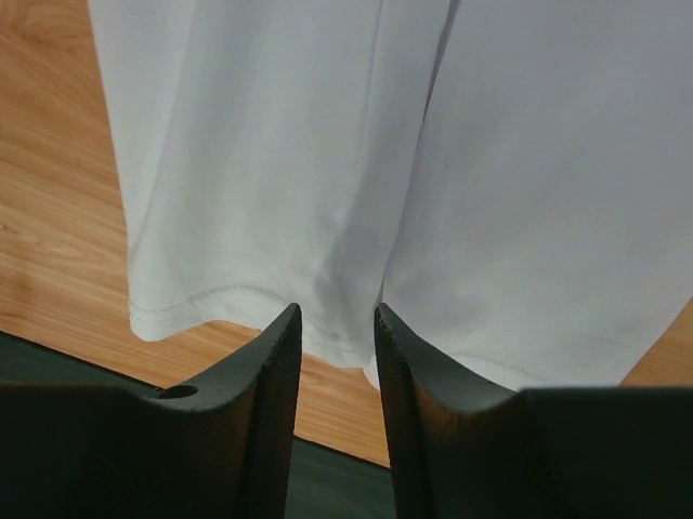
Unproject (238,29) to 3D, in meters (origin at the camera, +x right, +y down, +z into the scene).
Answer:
(-0.031, -0.069, 0.125)

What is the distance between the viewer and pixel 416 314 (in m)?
0.18

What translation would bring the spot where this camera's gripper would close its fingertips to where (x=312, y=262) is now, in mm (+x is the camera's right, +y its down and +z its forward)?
(-11, -18, 17)

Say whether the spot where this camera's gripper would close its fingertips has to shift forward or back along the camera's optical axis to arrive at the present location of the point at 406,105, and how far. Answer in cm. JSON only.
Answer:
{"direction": "back", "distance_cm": 1.9}

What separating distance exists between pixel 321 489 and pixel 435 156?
23.7 centimetres

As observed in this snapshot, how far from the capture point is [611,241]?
0.15 metres

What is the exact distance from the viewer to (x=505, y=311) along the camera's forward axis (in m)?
0.17

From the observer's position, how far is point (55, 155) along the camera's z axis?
16.4 centimetres

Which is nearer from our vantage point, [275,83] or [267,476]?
[267,476]

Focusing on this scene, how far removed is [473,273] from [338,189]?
0.06 metres

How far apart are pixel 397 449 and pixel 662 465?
0.06 metres

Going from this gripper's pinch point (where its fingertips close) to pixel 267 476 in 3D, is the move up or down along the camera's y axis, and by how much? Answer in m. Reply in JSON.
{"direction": "down", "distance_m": 0.021}

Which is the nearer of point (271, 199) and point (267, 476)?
point (267, 476)

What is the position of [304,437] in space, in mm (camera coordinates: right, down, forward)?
(-22, 108, 250)

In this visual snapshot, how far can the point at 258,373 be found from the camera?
3.36 inches

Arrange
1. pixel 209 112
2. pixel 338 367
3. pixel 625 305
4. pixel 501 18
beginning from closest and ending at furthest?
pixel 501 18
pixel 209 112
pixel 625 305
pixel 338 367

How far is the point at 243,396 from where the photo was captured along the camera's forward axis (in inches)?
2.77

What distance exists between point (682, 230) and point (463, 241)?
2.89 inches

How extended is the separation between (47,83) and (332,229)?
4.51 inches

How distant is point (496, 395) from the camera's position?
0.07 m

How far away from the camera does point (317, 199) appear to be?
6.02 inches

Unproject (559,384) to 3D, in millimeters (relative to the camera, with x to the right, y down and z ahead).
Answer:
(101, 59, 192)

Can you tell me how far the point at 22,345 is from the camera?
0.778ft

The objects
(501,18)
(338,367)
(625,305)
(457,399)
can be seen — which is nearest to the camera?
(457,399)

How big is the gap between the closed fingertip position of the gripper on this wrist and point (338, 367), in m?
0.07

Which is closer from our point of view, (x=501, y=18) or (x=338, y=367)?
(x=501, y=18)

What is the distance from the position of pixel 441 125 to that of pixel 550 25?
39 mm
